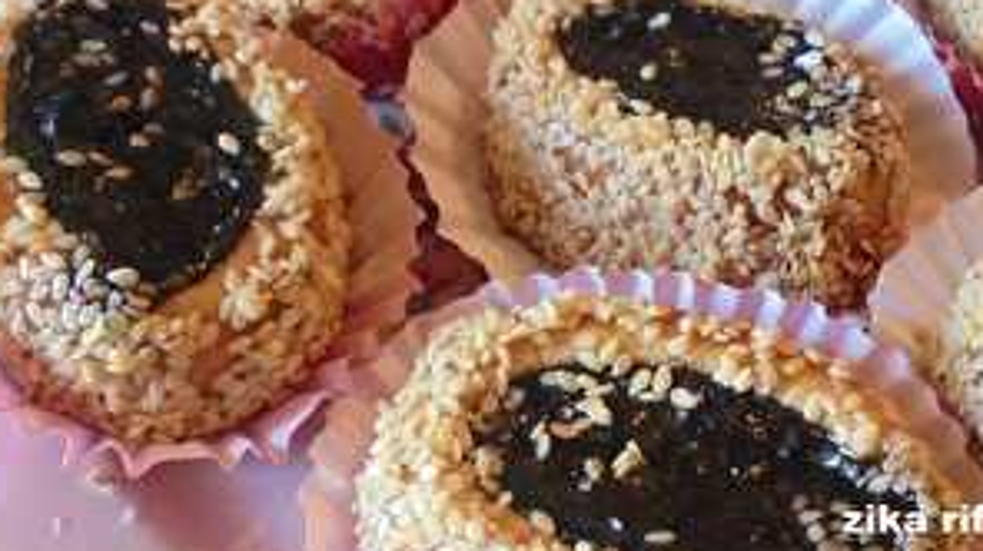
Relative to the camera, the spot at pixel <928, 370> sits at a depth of twenty-nine centimetres.
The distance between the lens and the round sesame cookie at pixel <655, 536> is twenty-six centimetres.
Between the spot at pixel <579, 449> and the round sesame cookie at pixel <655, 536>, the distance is one centimetre.
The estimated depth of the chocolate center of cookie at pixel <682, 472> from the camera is twenty-six centimetres.
